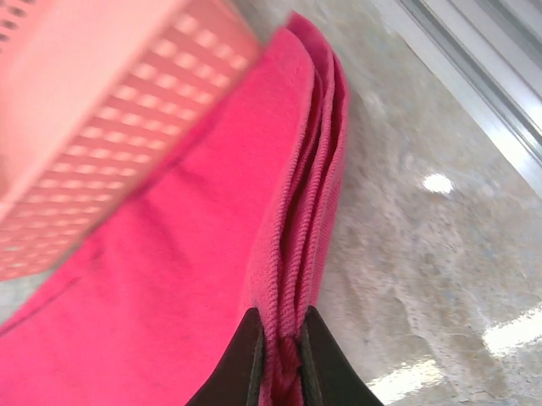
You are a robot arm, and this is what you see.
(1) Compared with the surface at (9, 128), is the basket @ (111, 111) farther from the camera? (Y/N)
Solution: N
